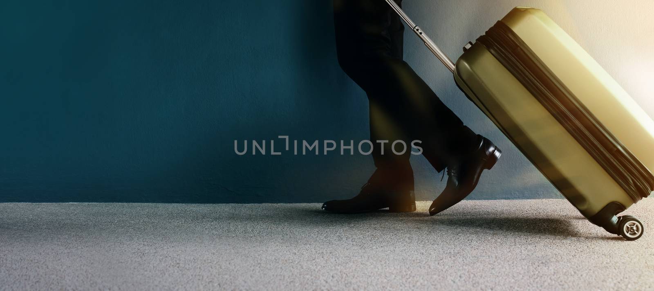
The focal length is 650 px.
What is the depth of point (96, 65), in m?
2.31
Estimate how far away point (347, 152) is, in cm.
231.7
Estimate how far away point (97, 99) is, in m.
2.31
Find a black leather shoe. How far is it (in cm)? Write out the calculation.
Position in the image: (379, 195)
Edges: (322, 208), (413, 187)
Size in pixels = sqrt((413 - 322)**2 + (208 - 187)**2) = 93 px
True size ~ 29.5 cm
Depth = focal length * true size / size in pixels = 650 * 29.5 / 93 = 206.2 cm
